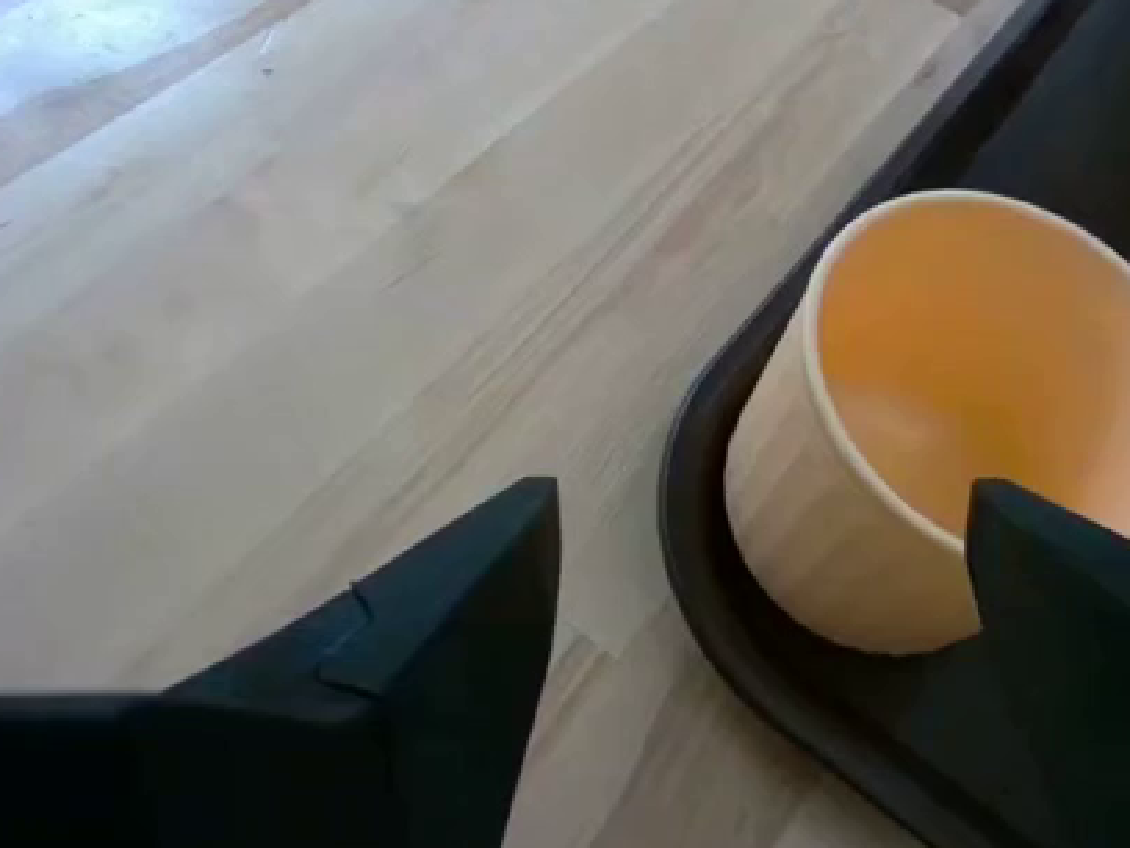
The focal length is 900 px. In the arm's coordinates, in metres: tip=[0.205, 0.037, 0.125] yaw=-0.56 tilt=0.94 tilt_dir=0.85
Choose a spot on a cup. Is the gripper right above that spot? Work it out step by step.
Cup: pixel (967, 444)
Spot straight below the gripper: (628, 735)
Gap right in the picture ≈ 0.089 m
Gap up in the picture ≈ 0.075 m
Picture right, in the arm's axes = (cos(yaw), sin(yaw)) = (cos(-0.56), sin(-0.56)) = (0.847, -0.531)
Picture up, in the arm's axes = (-sin(yaw), cos(yaw)) = (0.531, 0.847)
Move = gap right × picture right + gap up × picture up = 0.089 × (0.847, -0.531) + 0.075 × (0.531, 0.847) = (0.115, 0.016) m
New position = tip + move = (0.205, 0.037) + (0.115, 0.016) = (0.320, 0.053) m
Distance to move = √(0.115² + 0.016²) = 0.116 m
Lined up (within 0.02 m)? 0.116 ≥ 0.02, so no
